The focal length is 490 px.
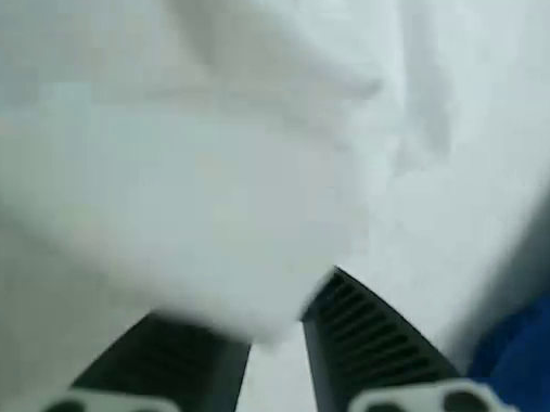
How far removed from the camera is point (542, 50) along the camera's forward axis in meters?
0.137

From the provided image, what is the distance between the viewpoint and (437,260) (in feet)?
0.541

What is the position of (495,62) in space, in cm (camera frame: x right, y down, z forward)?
(6.5, -4.3, 14.0)

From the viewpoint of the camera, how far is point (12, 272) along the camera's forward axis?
0.179 m

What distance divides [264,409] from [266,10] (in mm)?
144

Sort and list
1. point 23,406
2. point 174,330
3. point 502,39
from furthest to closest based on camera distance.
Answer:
point 502,39 > point 174,330 > point 23,406

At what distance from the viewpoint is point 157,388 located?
3.32 inches

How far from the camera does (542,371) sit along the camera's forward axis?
145 mm

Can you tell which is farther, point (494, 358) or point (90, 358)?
point (90, 358)

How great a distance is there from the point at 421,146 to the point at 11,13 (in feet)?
0.421

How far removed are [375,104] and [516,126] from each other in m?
0.045

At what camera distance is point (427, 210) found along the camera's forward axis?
0.520 feet

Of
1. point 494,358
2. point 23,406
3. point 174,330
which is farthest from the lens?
point 494,358

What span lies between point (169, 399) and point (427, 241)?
0.352 ft

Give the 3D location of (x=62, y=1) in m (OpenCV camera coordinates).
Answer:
(-0.061, -0.059, 0.144)

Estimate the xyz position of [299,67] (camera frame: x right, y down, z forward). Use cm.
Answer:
(0.7, -4.0, 14.0)

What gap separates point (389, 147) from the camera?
0.151 metres

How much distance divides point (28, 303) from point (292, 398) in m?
0.102

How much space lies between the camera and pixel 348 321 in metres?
0.104

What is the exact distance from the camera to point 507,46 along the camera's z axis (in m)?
0.138

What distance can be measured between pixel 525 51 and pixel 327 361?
10.8 cm

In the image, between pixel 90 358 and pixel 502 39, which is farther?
pixel 90 358

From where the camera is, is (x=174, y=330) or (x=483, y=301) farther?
(x=483, y=301)
